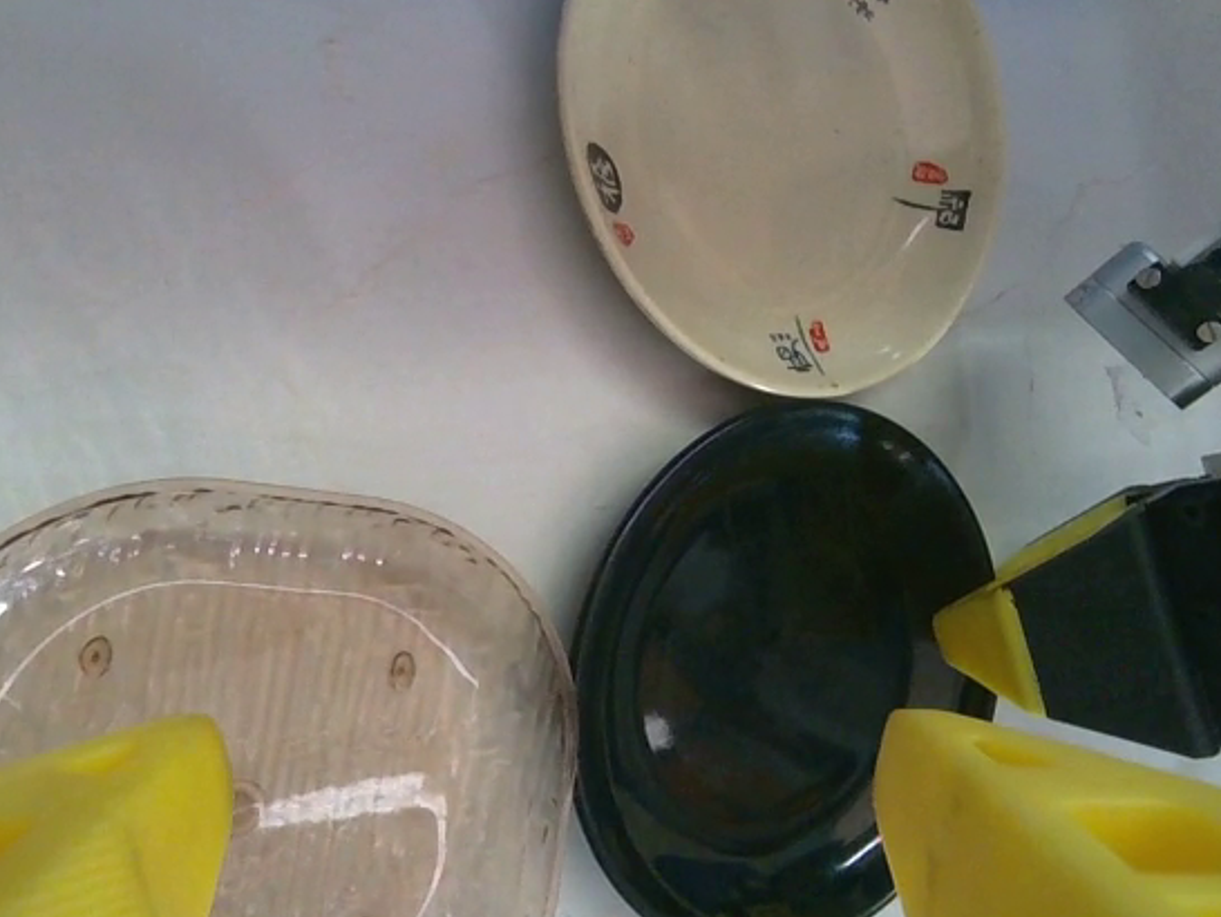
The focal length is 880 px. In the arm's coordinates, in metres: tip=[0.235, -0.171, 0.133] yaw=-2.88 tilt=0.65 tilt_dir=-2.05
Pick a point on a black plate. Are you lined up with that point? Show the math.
Black plate: at (783, 678)
Going straight down, the gripper lands at: (318, 597)
Error right in the image ≈ 0.126 m
Error up in the image ≈ -0.033 m
Image right, in the arm's axes = (cos(yaw), sin(yaw)) = (cos(-2.88), sin(-2.88)) = (-0.966, -0.259)
Image up, in the arm's axes = (-sin(yaw), cos(yaw)) = (0.259, -0.966)
Move = error right · image right + error up · image up = 0.126 · (-0.966, -0.259) + (-0.033) · (0.259, -0.966) = (-0.130, -0.001) m
Goal = tip + move = (0.235, -0.171) + (-0.130, -0.001) = (0.105, -0.172) m
Length of the move = √((-0.130)² + (-0.001)²) = 0.130 m
Lined up (within 0.02 m)? 0.130 ≥ 0.02, so no
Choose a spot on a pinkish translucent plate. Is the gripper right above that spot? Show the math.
Pinkish translucent plate: at (303, 705)
Going straight down, the gripper lands at: (318, 597)
Error right in the image ≈ -0.004 m
Error up in the image ≈ -0.024 m
Image right, in the arm's axes = (cos(yaw), sin(yaw)) = (cos(-2.88), sin(-2.88)) = (-0.966, -0.259)
Image up, in the arm's axes = (-sin(yaw), cos(yaw)) = (0.259, -0.966)
Move = error right · image right + error up · image up = -0.004 · (-0.966, -0.259) + (-0.024) · (0.259, -0.966) = (-0.002, 0.024) m
Goal = tip + move = (0.235, -0.171) + (-0.002, 0.024) = (0.233, -0.147) m
Length of the move = √((-0.002)² + 0.024²) = 0.024 m
Lined up (within 0.02 m)? 0.024 ≥ 0.02, so no
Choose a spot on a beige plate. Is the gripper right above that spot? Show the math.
Beige plate: at (783, 130)
Going straight down, the gripper lands at: (318, 597)
Error right in the image ≈ 0.130 m
Error up in the image ≈ 0.122 m
Image right, in the arm's axes = (cos(yaw), sin(yaw)) = (cos(-2.88), sin(-2.88)) = (-0.966, -0.259)
Image up, in the arm's axes = (-sin(yaw), cos(yaw)) = (0.259, -0.966)
Move = error right · image right + error up · image up = 0.130 · (-0.966, -0.259) + 0.122 · (0.259, -0.966) = (-0.094, -0.152) m
Goal = tip + move = (0.235, -0.171) + (-0.094, -0.152) = (0.141, -0.323) m
Length of the move = √((-0.094)² + (-0.152)²) = 0.179 m
Lined up (within 0.02 m)? 0.179 ≥ 0.02, so no
